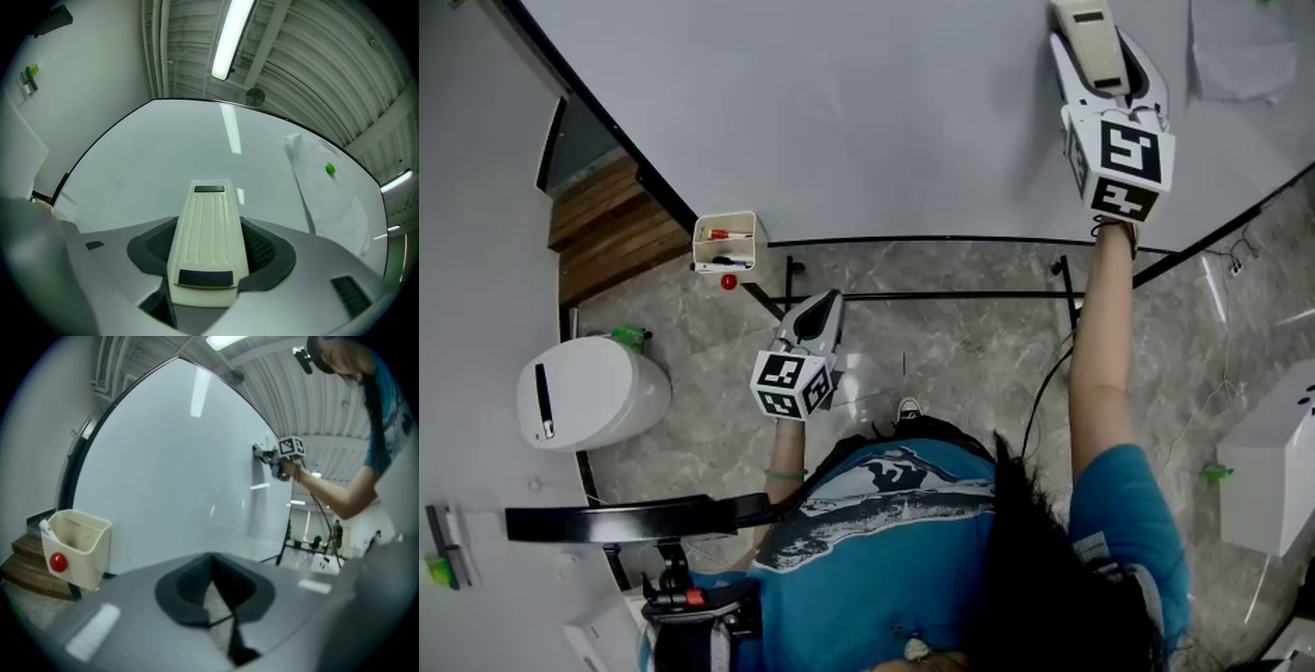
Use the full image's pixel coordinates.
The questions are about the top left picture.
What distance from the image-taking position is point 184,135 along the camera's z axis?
22.0cm

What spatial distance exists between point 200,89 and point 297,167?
5.869 ft

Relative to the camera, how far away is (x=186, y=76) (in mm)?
1287

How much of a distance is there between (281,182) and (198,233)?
144 mm

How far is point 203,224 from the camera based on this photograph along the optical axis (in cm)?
8.4

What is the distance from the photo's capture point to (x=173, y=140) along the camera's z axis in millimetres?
214

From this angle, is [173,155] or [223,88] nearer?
[173,155]

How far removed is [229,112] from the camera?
27.4cm

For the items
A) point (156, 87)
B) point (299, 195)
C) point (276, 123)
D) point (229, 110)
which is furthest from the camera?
point (156, 87)

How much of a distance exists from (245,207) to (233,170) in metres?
0.061

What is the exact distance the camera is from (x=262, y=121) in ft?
0.790

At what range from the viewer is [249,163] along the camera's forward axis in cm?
16.4

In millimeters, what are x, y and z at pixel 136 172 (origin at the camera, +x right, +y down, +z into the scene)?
(-145, 11, 171)

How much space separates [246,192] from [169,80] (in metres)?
2.190

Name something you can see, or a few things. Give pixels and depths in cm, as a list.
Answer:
- board (164, 151): 19.6 cm
- ribbed eraser (207, 242): 6.9 cm

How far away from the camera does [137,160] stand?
190 millimetres

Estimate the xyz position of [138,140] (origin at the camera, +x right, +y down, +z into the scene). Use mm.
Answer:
(-196, -75, 234)

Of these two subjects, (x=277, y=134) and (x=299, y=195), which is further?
(x=277, y=134)
